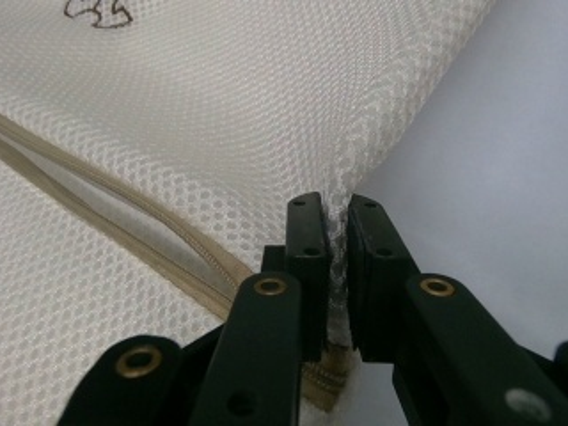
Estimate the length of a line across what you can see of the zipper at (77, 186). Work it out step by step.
Actual span ≈ 1.8 cm
Edge pixels: (65, 204), (91, 167)
Apparent span = sqrt((91 - 65)^2 + (204 - 167)^2) = 45 px
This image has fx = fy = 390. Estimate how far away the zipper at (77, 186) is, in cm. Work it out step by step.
Depth = focal length * actual span / apparent span = 390 * 1.8 / 45 = 15.6 cm
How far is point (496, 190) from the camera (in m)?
0.139
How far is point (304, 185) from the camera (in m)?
0.138
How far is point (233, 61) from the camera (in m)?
0.181
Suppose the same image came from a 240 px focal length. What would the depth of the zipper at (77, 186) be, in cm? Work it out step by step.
Depth = focal length * actual span / apparent span = 240 * 1.8 / 45 = 9.6 cm
